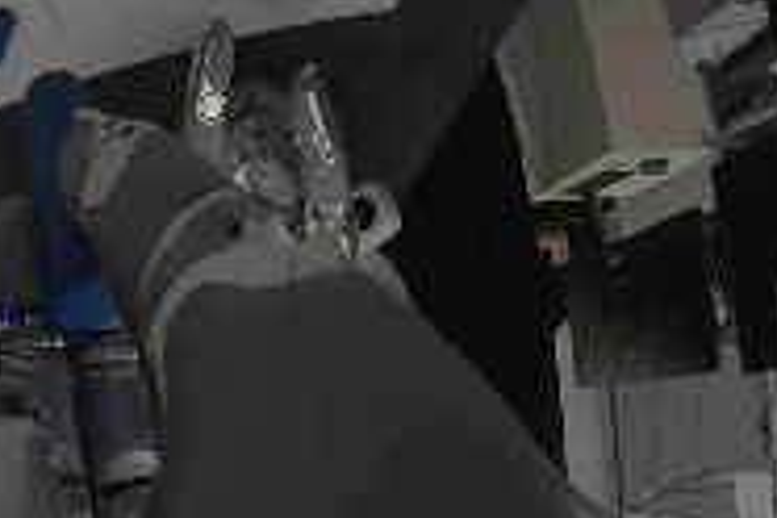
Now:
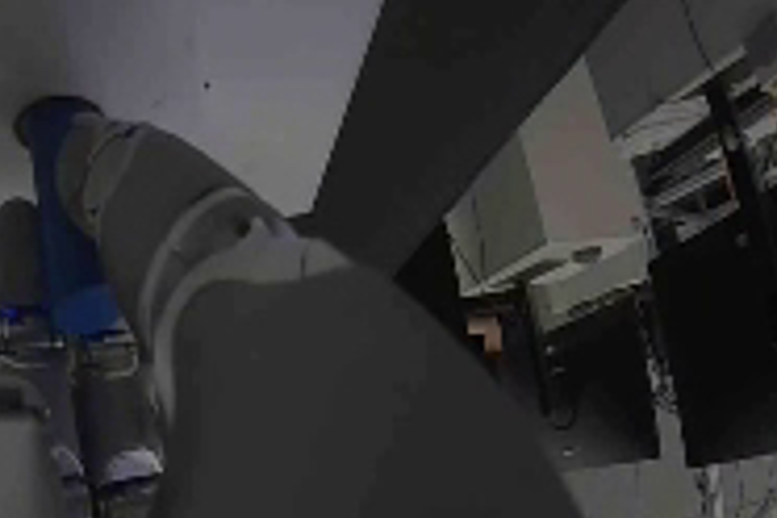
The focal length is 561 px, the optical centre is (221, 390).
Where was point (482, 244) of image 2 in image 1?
[549, 144]
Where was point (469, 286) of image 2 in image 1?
[536, 189]
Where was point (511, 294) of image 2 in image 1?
[579, 205]
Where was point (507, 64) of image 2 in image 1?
out of view
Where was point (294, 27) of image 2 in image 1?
out of view
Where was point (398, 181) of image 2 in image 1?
out of view
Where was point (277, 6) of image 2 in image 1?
out of view
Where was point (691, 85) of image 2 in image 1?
out of view
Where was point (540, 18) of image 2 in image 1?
out of view
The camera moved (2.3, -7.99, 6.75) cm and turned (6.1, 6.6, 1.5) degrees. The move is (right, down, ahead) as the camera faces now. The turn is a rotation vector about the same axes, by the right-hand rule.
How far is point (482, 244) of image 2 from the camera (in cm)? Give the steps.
Match in image 1: (549, 144)
Lens distortion: too large to triangulate
Depth by eye ≈ 136.0 cm
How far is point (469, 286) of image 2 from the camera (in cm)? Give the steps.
Match in image 1: (536, 189)
Lens distortion: too large to triangulate
Depth by eye ≈ 143.3 cm
